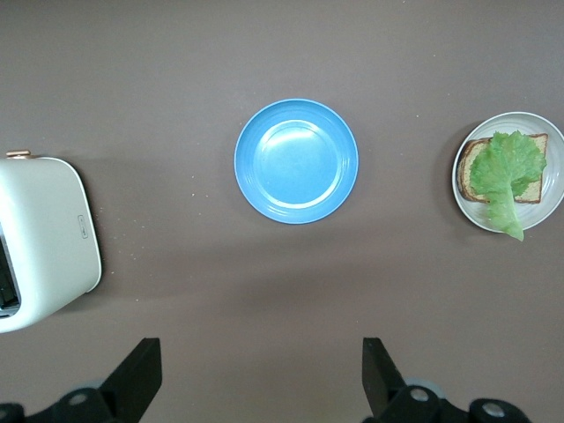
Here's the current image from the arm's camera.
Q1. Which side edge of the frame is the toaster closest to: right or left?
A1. Left

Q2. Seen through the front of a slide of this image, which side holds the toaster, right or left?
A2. Left

